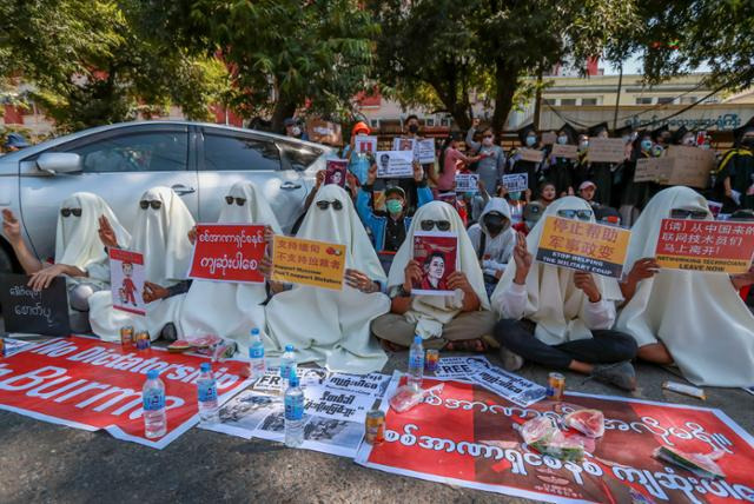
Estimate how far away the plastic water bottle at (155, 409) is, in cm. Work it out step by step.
Edges: (152, 370), (155, 439)
Actual size ≈ 38.3 cm
Apparent size = √((155 − 152)² + (439 − 370)²) = 69 px
Focal length ≈ 410 px
Depth = focal length × actual size / apparent size = 410 × 38.3 / 69 = 227.6 cm
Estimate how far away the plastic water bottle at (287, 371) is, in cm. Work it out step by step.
Edges: (286, 345), (284, 391)
Actual size ≈ 32.3 cm
Apparent size = √((286 − 284)² + (391 − 345)²) = 46 px
Depth = focal length × actual size / apparent size = 410 × 32.3 / 46 = 287.9 cm
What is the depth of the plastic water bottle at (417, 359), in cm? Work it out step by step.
Edges: (418, 334), (414, 389)
Actual size ≈ 39.5 cm
Apparent size = √((418 − 414)² + (389 − 334)²) = 55 px
Depth = focal length × actual size / apparent size = 410 × 39.5 / 55 = 294.5 cm
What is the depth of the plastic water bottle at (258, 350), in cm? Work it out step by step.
Edges: (255, 327), (258, 379)
Actual size ≈ 37.0 cm
Apparent size = √((258 − 255)² + (379 − 327)²) = 52 px
Depth = focal length × actual size / apparent size = 410 × 37.0 / 52 = 291.7 cm
